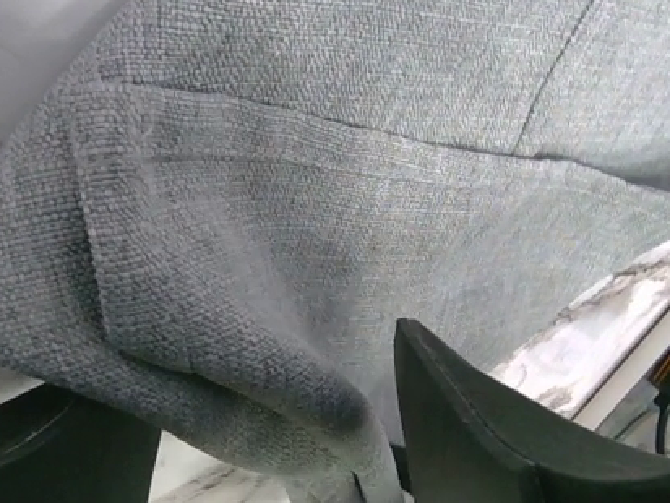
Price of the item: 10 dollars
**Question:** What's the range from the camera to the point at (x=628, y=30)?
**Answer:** It's about 0.189 m away.

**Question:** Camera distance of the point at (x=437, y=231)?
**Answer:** It's roughly 0.185 m from the lens.

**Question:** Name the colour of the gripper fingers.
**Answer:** black

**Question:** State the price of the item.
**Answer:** 10 dollars

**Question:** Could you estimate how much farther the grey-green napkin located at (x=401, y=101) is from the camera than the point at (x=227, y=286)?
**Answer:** The grey-green napkin located at (x=401, y=101) is 0.034 m farther back.

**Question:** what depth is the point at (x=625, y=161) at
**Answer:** It's about 0.242 m away.

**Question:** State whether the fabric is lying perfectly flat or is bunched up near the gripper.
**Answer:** bunched up

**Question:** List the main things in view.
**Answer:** grey fabric, gripper fingers, marble-patterned surface

